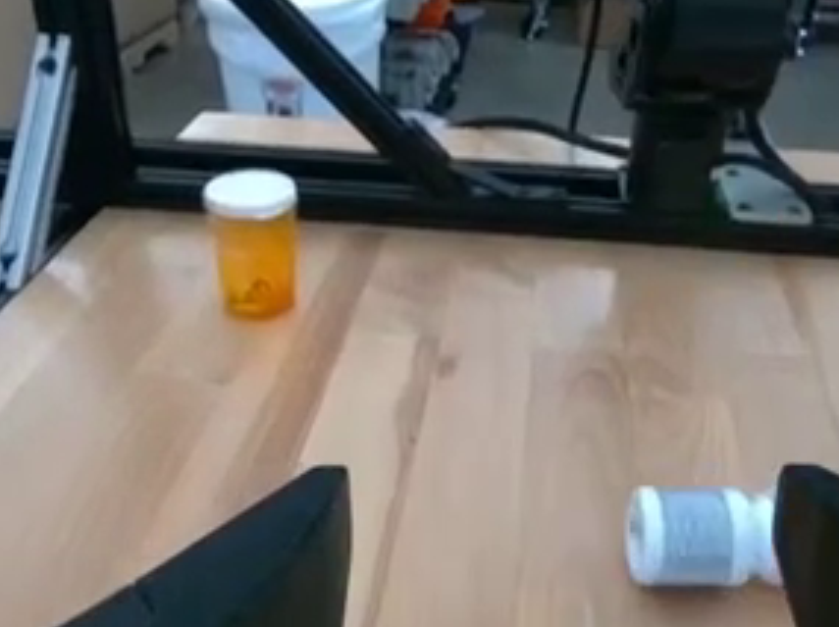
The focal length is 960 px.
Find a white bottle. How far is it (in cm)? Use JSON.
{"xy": [696, 543], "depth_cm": 33.0}
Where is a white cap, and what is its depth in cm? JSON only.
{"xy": [245, 195], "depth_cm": 47.0}
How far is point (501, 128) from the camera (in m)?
0.735
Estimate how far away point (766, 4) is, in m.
0.502
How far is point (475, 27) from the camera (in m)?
3.875
